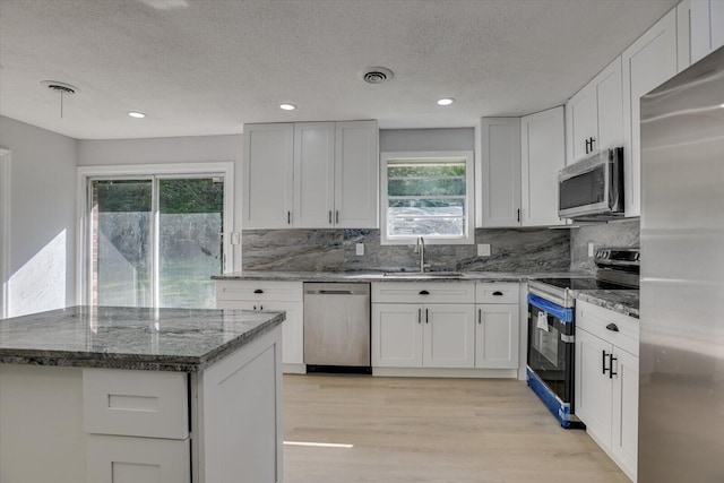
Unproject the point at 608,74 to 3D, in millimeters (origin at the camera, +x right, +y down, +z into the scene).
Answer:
(1612, -1097, 2387)

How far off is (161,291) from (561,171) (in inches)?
165

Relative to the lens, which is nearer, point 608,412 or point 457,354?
point 608,412

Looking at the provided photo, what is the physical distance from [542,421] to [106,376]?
251 cm

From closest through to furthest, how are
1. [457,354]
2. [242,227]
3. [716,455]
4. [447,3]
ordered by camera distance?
[716,455] < [447,3] < [457,354] < [242,227]

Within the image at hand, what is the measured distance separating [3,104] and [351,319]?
3467mm

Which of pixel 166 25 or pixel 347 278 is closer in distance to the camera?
pixel 166 25

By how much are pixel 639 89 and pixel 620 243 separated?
1197 millimetres

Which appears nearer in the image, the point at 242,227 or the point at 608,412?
the point at 608,412

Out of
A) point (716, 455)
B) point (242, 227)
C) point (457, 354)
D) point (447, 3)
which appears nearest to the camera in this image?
point (716, 455)

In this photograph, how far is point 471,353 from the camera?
124 inches

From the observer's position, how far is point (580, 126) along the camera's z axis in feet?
9.16

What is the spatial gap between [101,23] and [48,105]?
69.3 inches

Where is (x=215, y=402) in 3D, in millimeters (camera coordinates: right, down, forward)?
(-437, 479, 1086)

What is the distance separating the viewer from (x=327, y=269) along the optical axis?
385 centimetres

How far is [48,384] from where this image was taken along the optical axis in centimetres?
111

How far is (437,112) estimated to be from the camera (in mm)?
3273

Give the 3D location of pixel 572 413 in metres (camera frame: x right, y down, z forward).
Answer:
(1.34, 1.09, 2.31)

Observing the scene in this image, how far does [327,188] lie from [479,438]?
95.0 inches

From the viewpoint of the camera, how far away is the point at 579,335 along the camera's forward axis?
223 cm

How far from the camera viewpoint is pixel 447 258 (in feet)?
12.3

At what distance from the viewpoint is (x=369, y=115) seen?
3.37m

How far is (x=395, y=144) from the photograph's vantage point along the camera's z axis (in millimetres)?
3830
